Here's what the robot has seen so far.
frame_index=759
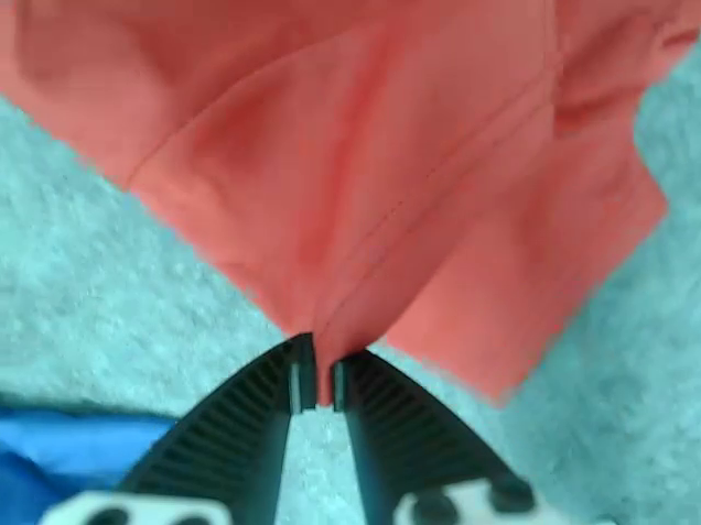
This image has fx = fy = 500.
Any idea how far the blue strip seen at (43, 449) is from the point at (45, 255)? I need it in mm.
about 92 mm
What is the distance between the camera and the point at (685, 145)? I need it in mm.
about 183 mm
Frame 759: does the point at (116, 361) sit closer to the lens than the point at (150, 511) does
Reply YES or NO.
NO
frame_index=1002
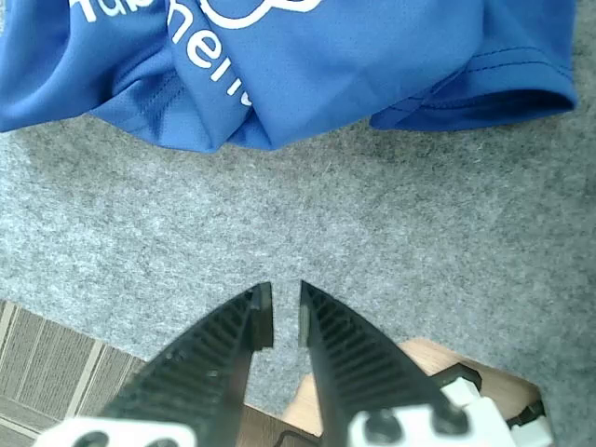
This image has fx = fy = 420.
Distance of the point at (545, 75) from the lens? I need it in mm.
about 165 mm
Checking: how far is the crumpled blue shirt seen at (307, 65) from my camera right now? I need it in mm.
about 154 mm
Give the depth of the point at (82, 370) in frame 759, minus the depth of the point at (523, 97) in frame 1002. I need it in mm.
38 mm
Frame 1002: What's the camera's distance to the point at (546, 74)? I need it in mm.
about 165 mm
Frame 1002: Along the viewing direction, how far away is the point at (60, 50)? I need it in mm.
about 163 mm
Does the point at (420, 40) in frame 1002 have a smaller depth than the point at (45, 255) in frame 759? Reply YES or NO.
YES
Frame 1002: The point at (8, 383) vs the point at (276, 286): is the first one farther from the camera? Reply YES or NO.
YES
